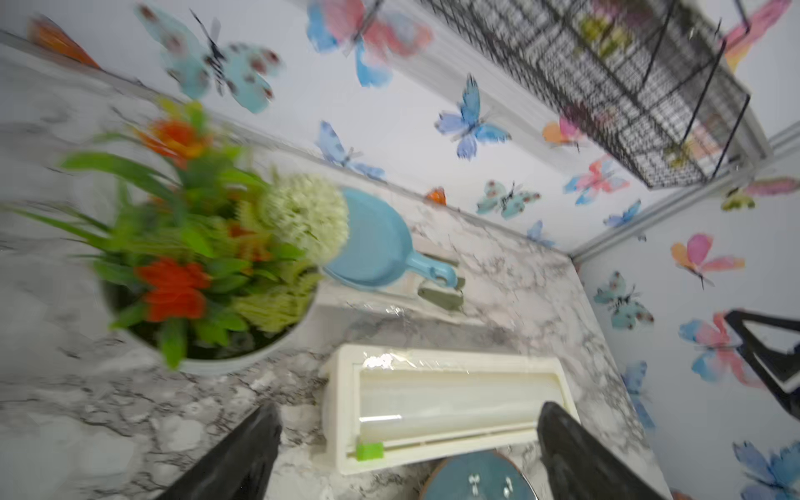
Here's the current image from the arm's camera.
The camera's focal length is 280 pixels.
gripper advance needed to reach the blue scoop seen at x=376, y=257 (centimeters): 30
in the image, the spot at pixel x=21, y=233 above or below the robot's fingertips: above
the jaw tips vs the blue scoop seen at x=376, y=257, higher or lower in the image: lower
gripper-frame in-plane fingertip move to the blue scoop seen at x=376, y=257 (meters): left: 0.04, down: 0.10
